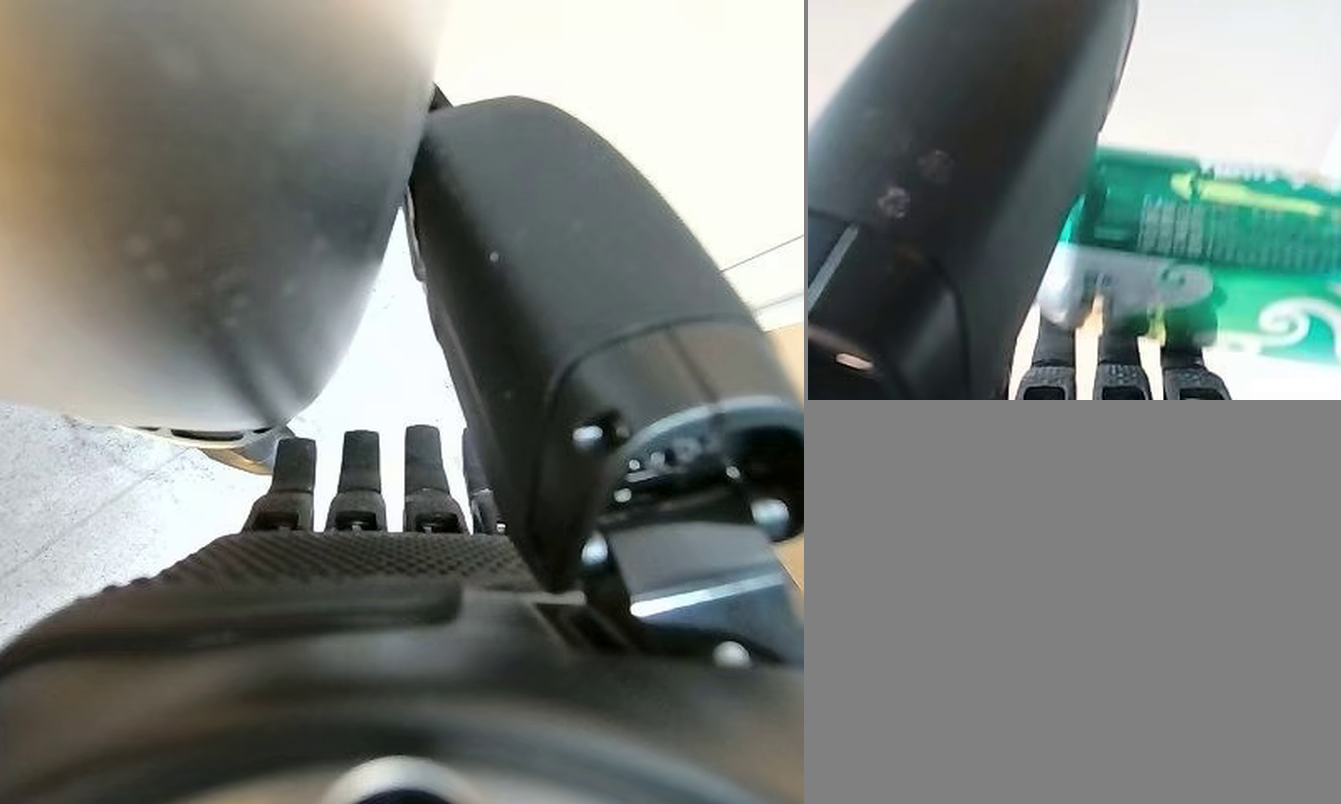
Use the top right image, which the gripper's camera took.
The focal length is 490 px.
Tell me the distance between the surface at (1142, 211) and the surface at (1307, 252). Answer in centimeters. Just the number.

4.4

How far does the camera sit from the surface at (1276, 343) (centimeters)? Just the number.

13.7

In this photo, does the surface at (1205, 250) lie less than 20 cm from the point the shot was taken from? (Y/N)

Y

